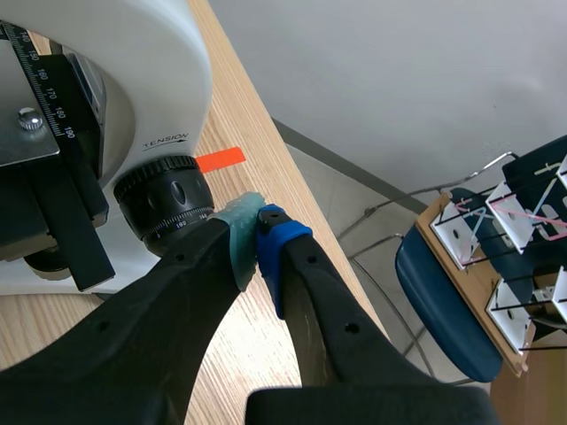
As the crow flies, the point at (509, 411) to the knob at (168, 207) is 1.702m.
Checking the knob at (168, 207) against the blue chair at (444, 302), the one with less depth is the knob.
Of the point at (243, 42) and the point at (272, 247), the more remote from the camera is the point at (243, 42).
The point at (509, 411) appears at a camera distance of 1.364m.
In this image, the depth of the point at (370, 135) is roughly 1.319m.
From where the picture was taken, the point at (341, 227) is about 1.461m away.
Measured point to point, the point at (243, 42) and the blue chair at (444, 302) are 0.989m apart.
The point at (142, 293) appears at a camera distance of 0.073m.
